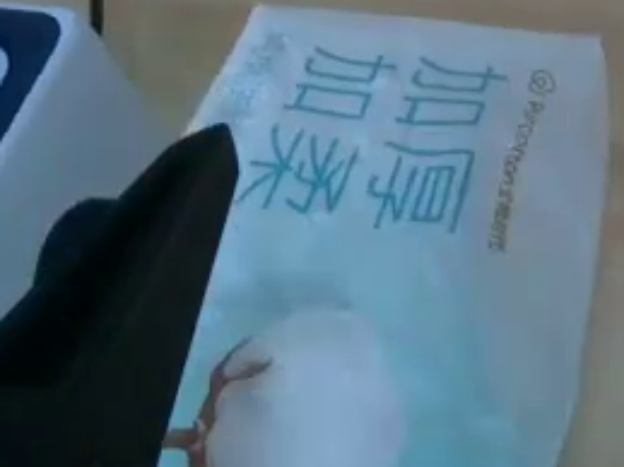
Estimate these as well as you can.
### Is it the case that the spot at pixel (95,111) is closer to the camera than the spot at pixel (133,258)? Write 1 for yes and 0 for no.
0

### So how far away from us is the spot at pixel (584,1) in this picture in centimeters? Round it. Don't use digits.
twenty-six centimetres

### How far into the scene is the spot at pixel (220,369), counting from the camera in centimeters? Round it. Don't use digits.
eighteen centimetres

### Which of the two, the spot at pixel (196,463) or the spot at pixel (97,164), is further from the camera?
the spot at pixel (97,164)

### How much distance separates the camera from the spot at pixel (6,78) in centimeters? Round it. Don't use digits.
twenty-three centimetres

